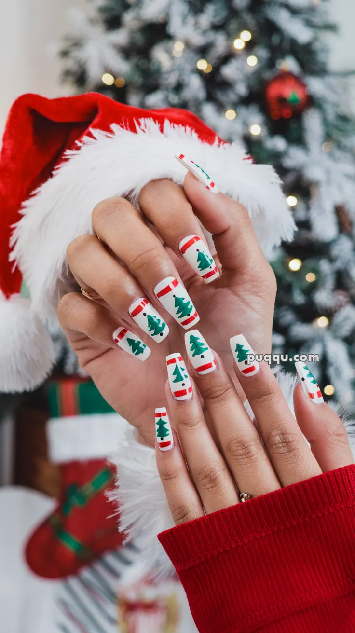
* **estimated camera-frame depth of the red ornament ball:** 86.5 cm
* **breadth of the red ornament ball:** 6.9 cm
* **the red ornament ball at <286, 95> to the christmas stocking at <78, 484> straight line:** 75.8 cm
